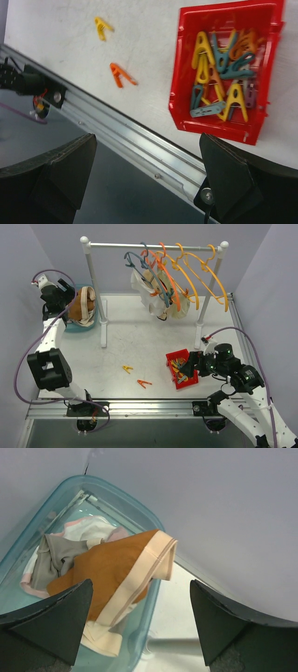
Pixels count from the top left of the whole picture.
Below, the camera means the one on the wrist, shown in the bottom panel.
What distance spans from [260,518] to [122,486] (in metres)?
0.301

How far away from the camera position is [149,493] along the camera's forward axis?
0.407 metres

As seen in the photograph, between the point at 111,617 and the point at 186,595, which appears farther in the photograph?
the point at 186,595

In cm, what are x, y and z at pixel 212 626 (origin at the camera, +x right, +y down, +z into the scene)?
(3.5, 3.5, 9.8)

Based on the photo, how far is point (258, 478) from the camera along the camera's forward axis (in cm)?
30.2

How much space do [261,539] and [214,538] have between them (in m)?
0.096

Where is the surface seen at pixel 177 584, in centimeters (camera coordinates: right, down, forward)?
(8.0, 6.0, 49.6)

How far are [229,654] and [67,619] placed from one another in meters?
0.084

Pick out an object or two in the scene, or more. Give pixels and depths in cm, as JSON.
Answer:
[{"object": "pale waistband", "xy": [136, 578], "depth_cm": 29.2}]

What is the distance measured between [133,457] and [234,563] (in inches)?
13.91

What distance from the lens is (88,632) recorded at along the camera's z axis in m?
0.314

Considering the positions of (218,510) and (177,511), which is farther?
(177,511)

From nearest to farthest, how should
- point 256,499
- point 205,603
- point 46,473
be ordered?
point 205,603
point 46,473
point 256,499

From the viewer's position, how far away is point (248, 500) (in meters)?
0.337

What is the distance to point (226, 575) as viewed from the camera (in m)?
0.529

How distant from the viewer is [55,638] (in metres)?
0.089

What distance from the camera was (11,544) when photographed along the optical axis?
0.286m

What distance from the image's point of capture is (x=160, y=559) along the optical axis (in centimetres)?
29.8
